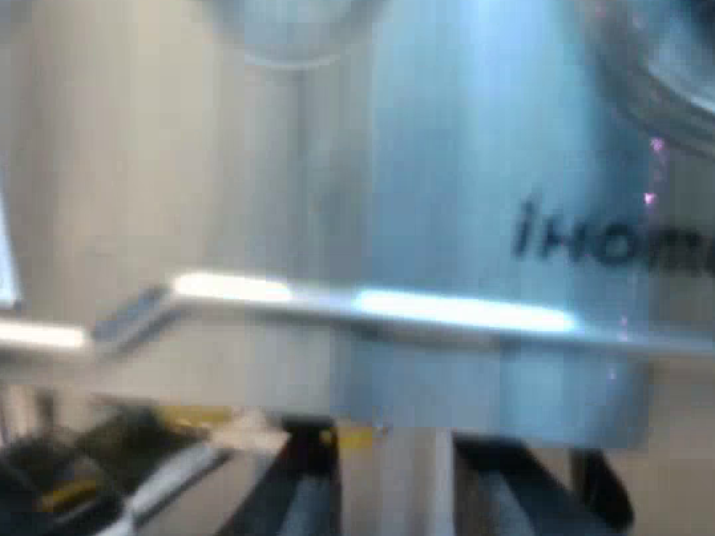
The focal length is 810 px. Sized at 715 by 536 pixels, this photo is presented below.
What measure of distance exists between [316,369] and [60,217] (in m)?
0.03

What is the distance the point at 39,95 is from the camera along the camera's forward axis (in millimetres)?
82

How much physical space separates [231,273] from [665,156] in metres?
0.05

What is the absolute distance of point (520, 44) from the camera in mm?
76

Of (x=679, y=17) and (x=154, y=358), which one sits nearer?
(x=679, y=17)

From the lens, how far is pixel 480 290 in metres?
0.09

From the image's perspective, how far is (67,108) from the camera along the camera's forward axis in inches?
3.24

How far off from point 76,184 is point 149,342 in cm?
1.9

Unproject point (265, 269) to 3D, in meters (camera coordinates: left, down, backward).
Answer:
(0.010, 0.000, -0.088)

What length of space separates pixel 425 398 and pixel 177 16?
0.158ft

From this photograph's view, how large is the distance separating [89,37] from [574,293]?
0.06 m

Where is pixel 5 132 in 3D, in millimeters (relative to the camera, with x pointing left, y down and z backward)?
(35, -14, -84)

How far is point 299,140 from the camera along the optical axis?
3.22 inches

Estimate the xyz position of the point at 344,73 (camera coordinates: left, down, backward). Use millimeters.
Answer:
(1, -19, -79)

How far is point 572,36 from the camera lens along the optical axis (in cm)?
7.5

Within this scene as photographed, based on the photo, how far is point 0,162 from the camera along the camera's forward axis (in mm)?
86

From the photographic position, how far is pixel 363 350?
9.1 cm

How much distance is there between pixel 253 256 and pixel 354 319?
1.3cm

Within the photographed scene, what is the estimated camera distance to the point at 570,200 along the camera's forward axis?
0.08 meters
